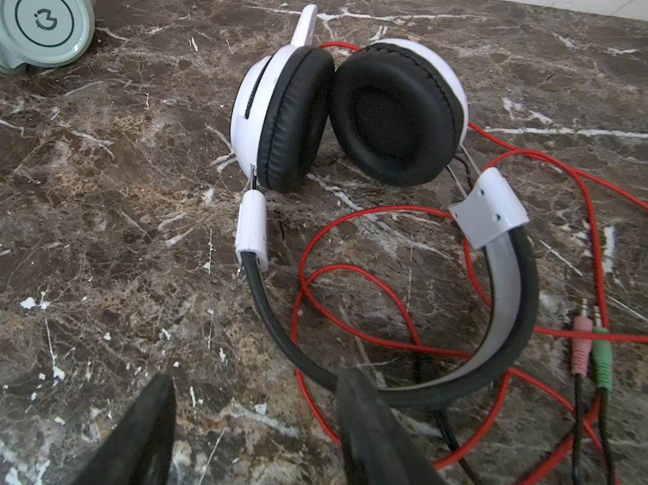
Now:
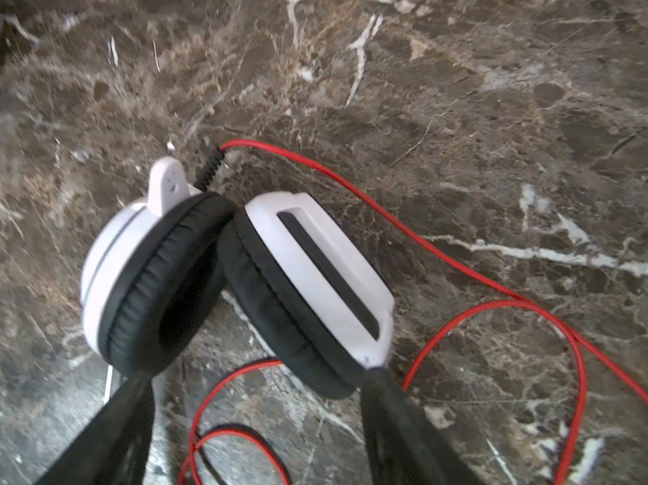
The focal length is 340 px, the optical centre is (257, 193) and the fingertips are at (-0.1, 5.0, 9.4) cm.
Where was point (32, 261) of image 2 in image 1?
[123, 172]
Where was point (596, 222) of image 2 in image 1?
[553, 112]
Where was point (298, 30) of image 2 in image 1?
[333, 33]
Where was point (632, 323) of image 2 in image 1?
[598, 159]
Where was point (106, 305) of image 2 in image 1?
[272, 95]
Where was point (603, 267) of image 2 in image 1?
[567, 133]
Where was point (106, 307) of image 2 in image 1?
[272, 97]
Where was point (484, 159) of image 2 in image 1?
[474, 87]
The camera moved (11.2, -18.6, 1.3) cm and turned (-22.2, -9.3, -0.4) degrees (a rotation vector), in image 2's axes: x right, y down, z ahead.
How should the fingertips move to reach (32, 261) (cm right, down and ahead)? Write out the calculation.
Same point in image 1: (123, 172)
Lens distortion: small
With the camera's turn undone = (123, 172) rotated by (22.2, 9.3, 0.4) degrees = (174, 33)
Shift in y = 33 - 261 = -228 px
Pixels from centre = 33 - 193 = -160 px
Depth = (focal length * move down - pixels from centre * move ahead) / shift = (340 * (-18.6) - (-160) * 1.3) / (-228) = (-6324 - (-208)) / (-228) = -6116 / (-228) = 26.8 cm
Right of the camera ~ -17.8 cm
Down from the camera ~ 5.0 cm
Offset = (right, down, depth) - fingertips = (-17.8, 5.0, 26.8) - (-0.1, 5.0, 9.4) = (-17.7, 0.0, 17.4) cm
Is that point where the fingertips would close? no
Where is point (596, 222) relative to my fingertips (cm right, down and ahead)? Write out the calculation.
Same point in image 1: (553, 112)
Lens distortion: small
With the camera's turn undone = (553, 112) rotated by (22.2, 9.3, 0.4) degrees = (758, -86)
Shift in y = -86 - 222 = -308 px
Pixels from centre = -86 - 193 = -279 px
Depth = (focal length * move down - pixels from centre * move ahead) / shift = (340 * (-18.6) - (-279) * 1.3) / (-308) = (-6324 - (-362.7)) / (-308) = -5961.3 / (-308) = 19.4 cm
Right of the camera ~ 19.4 cm
Down from the camera ~ 1.5 cm
Offset = (right, down, depth) - fingertips = (19.4, 1.5, 19.4) - (-0.1, 5.0, 9.4) = (19.5, -3.5, 10.0) cm
Is that point where the fingertips would close? no
